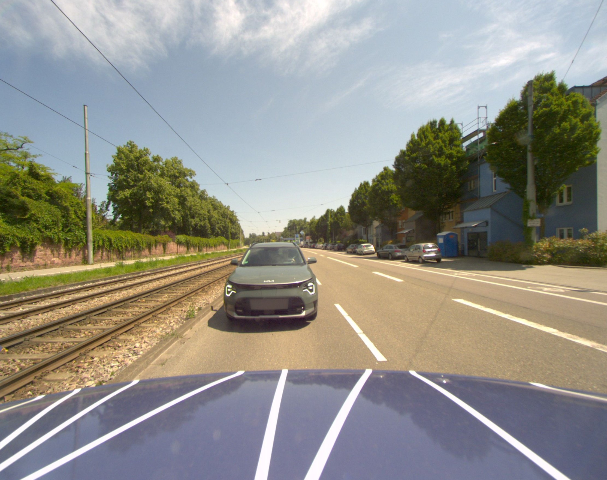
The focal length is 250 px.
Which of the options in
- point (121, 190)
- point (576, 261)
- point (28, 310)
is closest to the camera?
point (28, 310)

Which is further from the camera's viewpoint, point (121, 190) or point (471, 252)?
point (121, 190)

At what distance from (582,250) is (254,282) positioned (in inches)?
770

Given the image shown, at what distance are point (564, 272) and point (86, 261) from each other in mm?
29113

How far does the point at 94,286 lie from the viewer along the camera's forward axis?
32.9 feet

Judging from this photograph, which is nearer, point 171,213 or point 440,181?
point 440,181

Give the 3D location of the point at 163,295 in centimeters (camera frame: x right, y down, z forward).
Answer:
(-498, 196, 840)

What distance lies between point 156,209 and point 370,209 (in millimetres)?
30663

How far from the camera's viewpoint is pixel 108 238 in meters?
19.3

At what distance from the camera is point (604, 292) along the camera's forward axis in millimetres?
8804

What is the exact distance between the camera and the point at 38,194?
1386 cm

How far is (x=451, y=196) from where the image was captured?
24.8 meters

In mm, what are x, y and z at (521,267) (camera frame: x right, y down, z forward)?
(12492, 1593, 15293)

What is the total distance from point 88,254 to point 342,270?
18.0 meters

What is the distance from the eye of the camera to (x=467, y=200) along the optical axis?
26.3m

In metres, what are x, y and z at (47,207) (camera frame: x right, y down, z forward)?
(-16.13, -2.03, 14.48)

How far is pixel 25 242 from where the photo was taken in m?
12.6

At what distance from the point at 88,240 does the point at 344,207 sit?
2255 inches

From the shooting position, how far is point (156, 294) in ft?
27.2

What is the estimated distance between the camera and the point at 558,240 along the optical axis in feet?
51.2

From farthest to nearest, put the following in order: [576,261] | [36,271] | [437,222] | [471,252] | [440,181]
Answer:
[437,222], [440,181], [471,252], [576,261], [36,271]

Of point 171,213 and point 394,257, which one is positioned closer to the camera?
point 394,257

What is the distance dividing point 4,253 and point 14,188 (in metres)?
4.16
